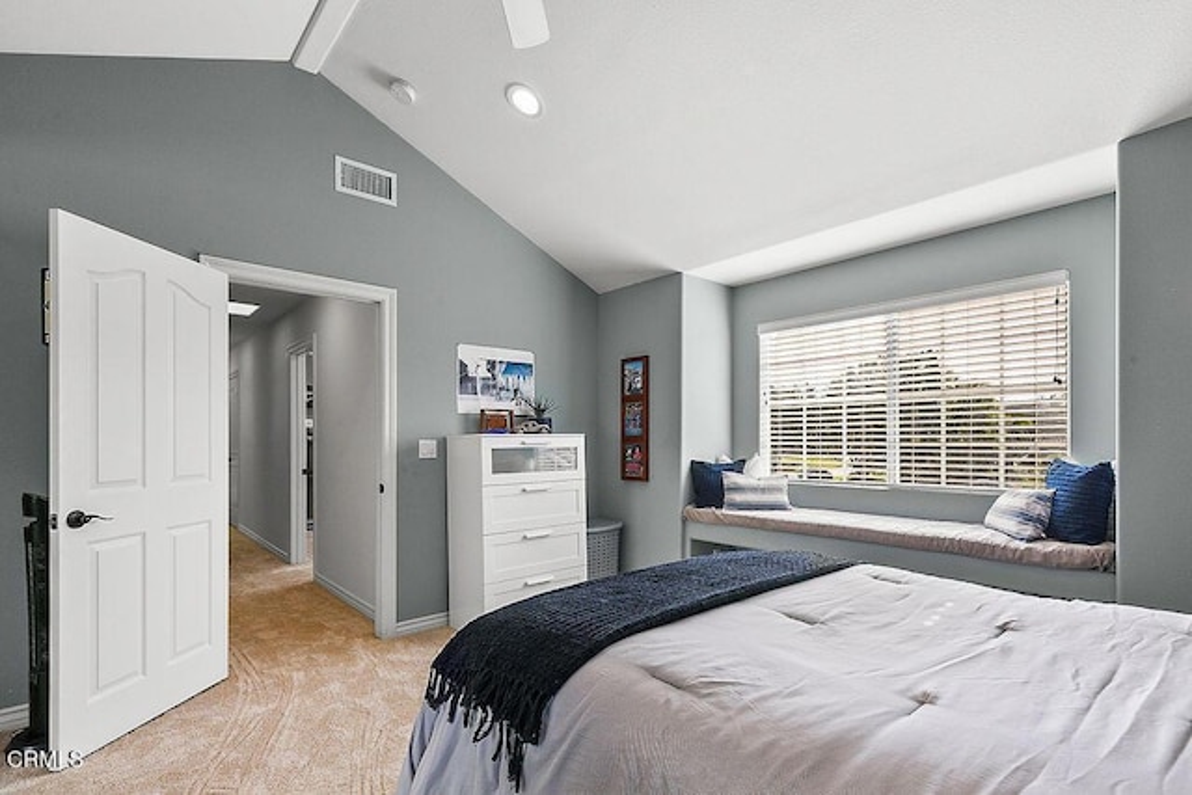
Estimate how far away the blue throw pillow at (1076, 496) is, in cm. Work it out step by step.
Opposite edges: (1078, 462), (1078, 544)
Physical size ~ 35.4 cm
Size in the image = 544 - 462 = 82 px
Focal length ~ 650 px
Depth = focal length * physical size / size in the image = 650 * 35.4 / 82 = 280.6 cm
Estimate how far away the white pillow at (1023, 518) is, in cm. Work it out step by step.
Opposite edges: (984, 516), (1050, 516)
Physical size ~ 30.5 cm
Size in the image = 1050 - 984 = 66 px
Depth = focal length * physical size / size in the image = 650 * 30.5 / 66 = 300.4 cm
